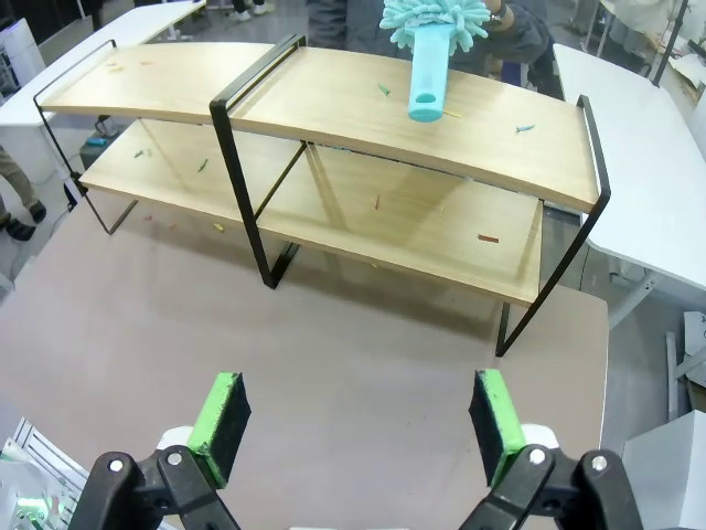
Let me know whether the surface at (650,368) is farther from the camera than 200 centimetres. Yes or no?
no
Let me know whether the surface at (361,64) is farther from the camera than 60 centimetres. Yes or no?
no
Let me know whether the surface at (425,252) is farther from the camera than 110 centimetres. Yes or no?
no
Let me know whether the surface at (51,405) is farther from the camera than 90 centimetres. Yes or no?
no
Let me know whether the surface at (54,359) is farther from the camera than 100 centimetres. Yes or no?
no
